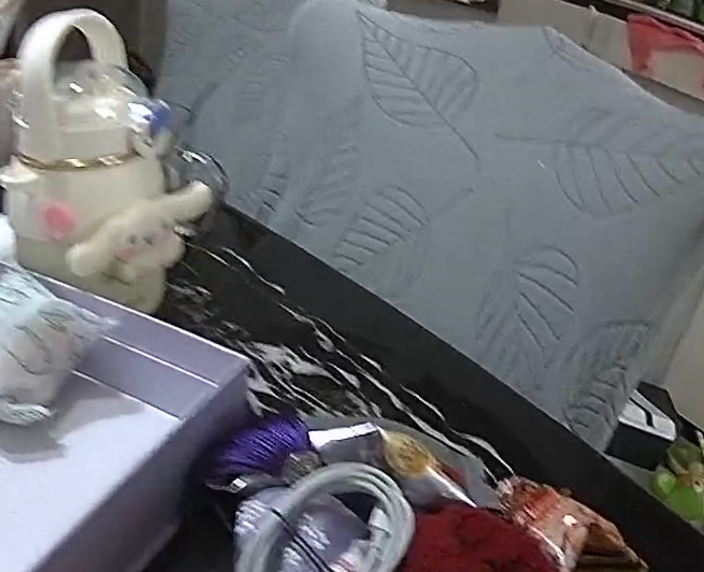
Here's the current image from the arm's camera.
### nearer the camera? the surface at (62, 455) or the surface at (240, 133)
surface at (62, 455)

### Which one is less deep in the scene, the surface at (22, 39) or the surface at (388, 390)?
surface at (388, 390)

### Tell me the distance from the viewpoint to the surface at (261, 329). I need it in inches. Digits only.
16.8

